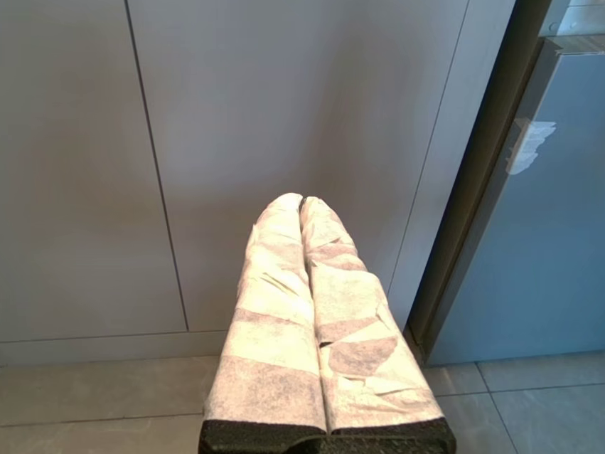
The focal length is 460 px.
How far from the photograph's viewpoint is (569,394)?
115.3 cm

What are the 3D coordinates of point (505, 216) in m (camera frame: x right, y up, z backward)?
(0.345, 0.018, -0.843)

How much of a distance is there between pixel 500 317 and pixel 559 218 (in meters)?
0.29

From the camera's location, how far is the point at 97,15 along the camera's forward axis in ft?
1.93

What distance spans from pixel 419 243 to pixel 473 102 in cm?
30.8

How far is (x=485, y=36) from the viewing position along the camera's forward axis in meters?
0.71

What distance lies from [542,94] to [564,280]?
1.515ft

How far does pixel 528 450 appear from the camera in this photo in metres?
1.05

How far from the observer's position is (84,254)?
860 mm

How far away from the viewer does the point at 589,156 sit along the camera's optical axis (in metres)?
0.78

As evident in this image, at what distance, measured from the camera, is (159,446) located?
973 mm

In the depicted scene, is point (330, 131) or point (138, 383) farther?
point (138, 383)

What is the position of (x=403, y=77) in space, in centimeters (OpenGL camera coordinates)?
(14.9, 22.5, -72.7)

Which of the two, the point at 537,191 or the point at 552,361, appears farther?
the point at 552,361

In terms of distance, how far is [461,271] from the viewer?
3.112ft

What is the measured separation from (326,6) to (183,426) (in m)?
0.88

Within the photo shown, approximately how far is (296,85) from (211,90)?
12.6cm

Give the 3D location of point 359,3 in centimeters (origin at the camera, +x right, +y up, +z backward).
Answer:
(7.3, 29.9, -64.1)

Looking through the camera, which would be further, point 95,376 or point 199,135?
point 95,376

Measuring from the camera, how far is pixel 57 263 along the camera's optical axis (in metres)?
0.86

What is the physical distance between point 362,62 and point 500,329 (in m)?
0.70
